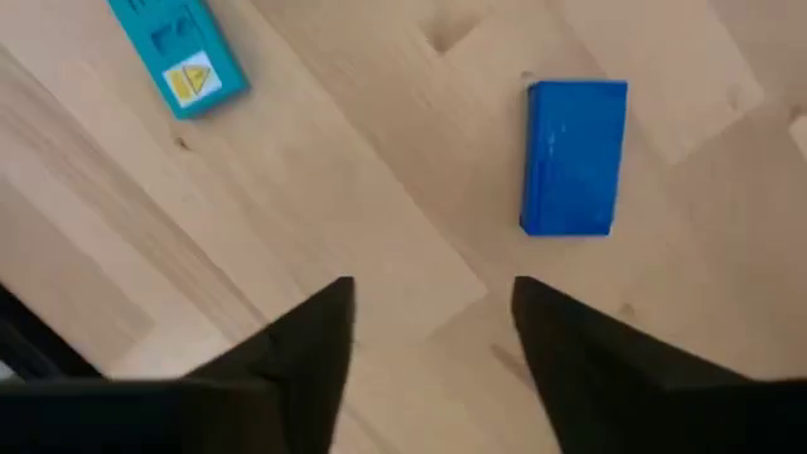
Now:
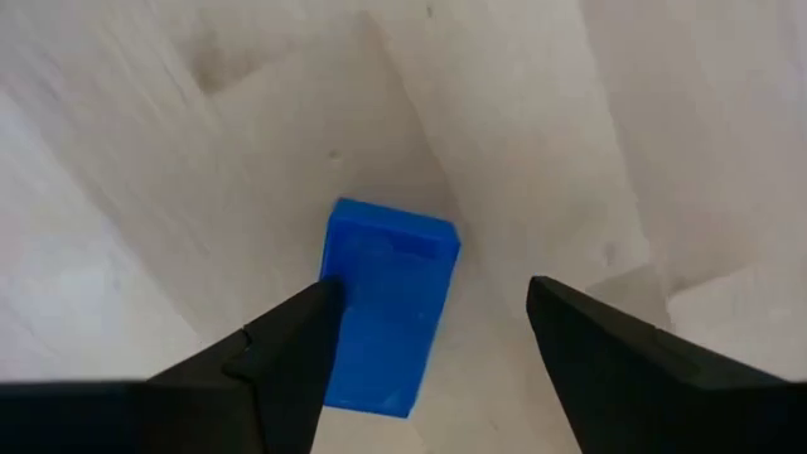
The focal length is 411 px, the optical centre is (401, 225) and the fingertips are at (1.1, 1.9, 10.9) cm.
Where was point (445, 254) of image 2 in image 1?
[620, 92]
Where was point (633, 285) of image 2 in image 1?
[758, 119]
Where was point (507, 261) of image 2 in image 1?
[658, 119]
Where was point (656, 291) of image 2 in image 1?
[778, 121]
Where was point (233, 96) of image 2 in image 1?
[457, 50]
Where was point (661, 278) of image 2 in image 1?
[781, 109]
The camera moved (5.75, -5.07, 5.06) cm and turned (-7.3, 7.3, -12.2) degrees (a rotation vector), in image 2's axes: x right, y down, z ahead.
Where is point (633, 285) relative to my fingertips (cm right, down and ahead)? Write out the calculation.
Same point in image 1: (758, 119)
Lens distortion: small
Corrected for the turn = (758, 119) rotated by (7.3, -7.3, 12.2) degrees = (701, 143)
Parallax in y = 143 - 285 = -142 px
Pixels from centre = 143 - 225 = -82 px
Depth = (focal length × move down - pixels from centre × move ahead) / parallax = (411 × (-5.07) - (-82) × 5.06) / (-142) = (-2083.77 - (-414.92)) / (-142) = -1668.85 / (-142) = 11.8 cm
Right of the camera = (x - centre x) × depth / focal length = (633 - 401) × 11.8 / 411 = 6.7 cm
Down from the camera = (y - centre y) × depth / focal length = (285 - 225) × 11.8 / 411 = 1.7 cm
Offset = (right, down, depth) - fingertips = (6.7, 1.7, 11.8) - (1.1, 1.9, 10.9) = (5.6, -0.2, 0.9) cm
Between the fingers? no
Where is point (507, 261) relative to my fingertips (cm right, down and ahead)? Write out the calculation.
Same point in image 1: (658, 119)
Lens distortion: small
Corrected for the turn = (658, 119) rotated by (7.3, -7.3, 12.2) degrees = (618, 121)
Parallax in y = 121 - 261 = -140 px
Pixels from centre = 121 - 225 = -104 px
Depth = (focal length × move down - pixels from centre × move ahead) / parallax = (411 × (-5.07) - (-104) × 5.06) / (-140) = (-2083.77 - (-526.24)) / (-140) = -1557.53 / (-140) = 11.1 cm
Right of the camera = (x - centre x) × depth / focal length = (507 - 401) × 11.1 / 411 = 2.9 cm
Down from the camera = (y - centre y) × depth / focal length = (261 - 225) × 11.1 / 411 = 1.0 cm
Offset = (right, down, depth) - fingertips = (2.9, 1.0, 11.1) - (1.1, 1.9, 10.9) = (1.8, -0.9, 0.2) cm
Between the fingers? yes
